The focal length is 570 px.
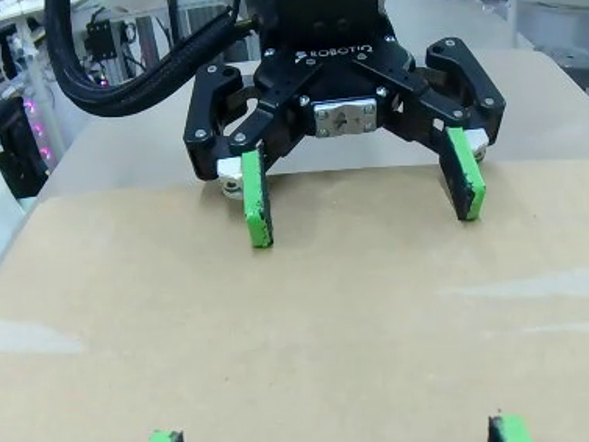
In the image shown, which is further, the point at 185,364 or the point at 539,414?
the point at 185,364

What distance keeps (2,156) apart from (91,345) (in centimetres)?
180.3

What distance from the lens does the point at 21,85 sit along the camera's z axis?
6.413ft

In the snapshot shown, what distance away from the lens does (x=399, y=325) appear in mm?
184

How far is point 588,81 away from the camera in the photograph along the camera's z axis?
1941mm

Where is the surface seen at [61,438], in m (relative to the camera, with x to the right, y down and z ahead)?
(-0.074, 0.067, 0.158)

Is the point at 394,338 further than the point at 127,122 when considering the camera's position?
No

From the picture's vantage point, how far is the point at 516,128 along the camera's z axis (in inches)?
20.74

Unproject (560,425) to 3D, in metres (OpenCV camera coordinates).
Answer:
(0.077, 0.058, 0.144)

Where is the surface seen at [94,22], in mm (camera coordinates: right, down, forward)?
(-668, -675, 1743)

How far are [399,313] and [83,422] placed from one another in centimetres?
11.1

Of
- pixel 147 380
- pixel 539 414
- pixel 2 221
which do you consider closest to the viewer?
pixel 539 414

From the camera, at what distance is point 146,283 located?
216mm

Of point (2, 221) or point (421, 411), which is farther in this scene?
point (2, 221)

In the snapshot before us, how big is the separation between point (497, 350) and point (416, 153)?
346mm

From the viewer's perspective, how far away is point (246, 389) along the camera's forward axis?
170 mm

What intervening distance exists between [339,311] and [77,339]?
3.80 inches

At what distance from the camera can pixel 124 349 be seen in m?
0.188

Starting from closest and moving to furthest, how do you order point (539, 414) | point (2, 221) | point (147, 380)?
point (539, 414) → point (147, 380) → point (2, 221)

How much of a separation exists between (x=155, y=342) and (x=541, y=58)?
2.258ft

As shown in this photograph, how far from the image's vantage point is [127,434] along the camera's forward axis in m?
0.159

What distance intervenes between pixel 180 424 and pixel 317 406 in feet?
0.139

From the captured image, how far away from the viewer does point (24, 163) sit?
1.777 m
